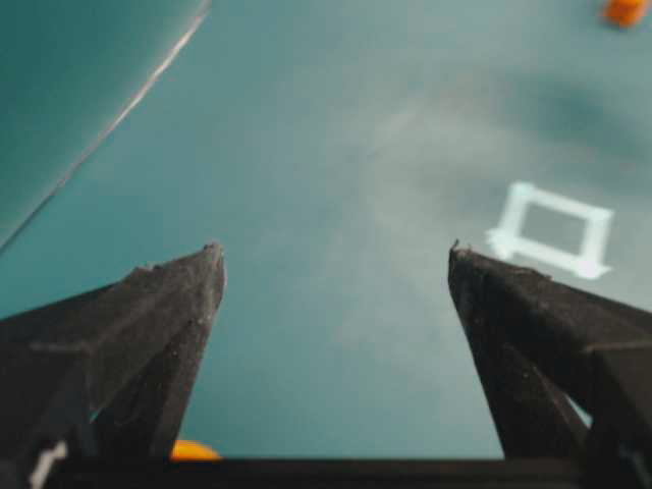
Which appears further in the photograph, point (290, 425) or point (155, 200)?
point (155, 200)

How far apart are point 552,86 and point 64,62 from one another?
36.6 cm

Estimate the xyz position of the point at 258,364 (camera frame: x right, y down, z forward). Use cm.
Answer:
(-3.2, 7.0, 36.8)

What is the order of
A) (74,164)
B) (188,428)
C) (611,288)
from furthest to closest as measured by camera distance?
(74,164) → (611,288) → (188,428)

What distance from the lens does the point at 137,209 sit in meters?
0.434

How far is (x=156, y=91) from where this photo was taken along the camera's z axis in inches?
19.85

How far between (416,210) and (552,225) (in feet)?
0.296

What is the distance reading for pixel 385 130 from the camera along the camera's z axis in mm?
479

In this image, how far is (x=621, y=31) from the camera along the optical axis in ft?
1.813

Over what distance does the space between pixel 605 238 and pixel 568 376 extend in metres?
0.361

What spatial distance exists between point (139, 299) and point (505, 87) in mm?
459

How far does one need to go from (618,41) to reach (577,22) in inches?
1.53

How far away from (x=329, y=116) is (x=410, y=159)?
72 millimetres

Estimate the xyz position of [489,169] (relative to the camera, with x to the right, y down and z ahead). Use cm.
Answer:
(12.3, -5.0, 45.6)

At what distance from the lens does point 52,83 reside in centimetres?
44.5

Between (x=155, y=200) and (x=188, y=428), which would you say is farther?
(x=155, y=200)

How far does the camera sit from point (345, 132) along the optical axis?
477 millimetres

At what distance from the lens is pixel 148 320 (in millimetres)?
103

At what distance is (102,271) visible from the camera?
405 millimetres

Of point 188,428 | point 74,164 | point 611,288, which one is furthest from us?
point 74,164

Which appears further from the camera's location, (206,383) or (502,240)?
(502,240)

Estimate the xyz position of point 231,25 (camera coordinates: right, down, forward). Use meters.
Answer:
(-0.071, -0.184, 0.554)

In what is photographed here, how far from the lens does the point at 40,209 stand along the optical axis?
0.436 m
